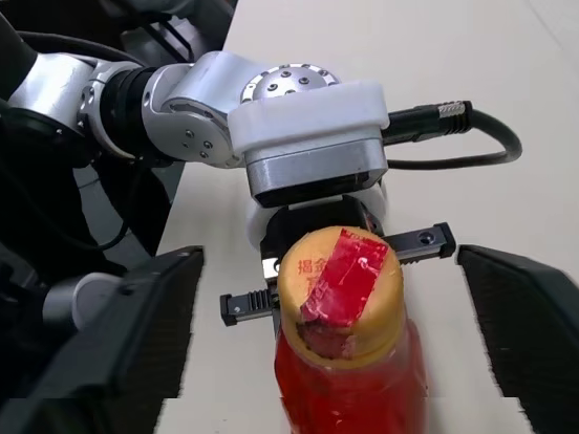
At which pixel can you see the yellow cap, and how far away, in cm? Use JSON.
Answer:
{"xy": [339, 286], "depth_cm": 10.2}

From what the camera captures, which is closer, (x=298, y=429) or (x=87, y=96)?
(x=298, y=429)

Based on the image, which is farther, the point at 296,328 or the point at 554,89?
the point at 554,89

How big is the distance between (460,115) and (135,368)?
15.1cm

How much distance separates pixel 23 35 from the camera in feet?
1.016

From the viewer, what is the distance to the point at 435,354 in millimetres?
254

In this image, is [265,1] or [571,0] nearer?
[571,0]

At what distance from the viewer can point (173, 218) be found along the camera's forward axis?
36.9cm

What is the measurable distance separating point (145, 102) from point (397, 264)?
0.197 m

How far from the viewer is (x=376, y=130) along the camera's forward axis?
0.463 feet

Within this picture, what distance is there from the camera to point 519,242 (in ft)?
0.951

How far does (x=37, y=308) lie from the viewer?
0.368 m

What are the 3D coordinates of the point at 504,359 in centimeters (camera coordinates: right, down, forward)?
(4.5, 3.0, 8.5)

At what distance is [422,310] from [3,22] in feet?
1.080

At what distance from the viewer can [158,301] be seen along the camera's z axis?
0.075 m

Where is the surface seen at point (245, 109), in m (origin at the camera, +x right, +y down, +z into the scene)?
(-0.015, -0.036, 0.140)

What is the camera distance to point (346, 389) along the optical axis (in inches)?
4.58

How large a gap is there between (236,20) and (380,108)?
53.5cm
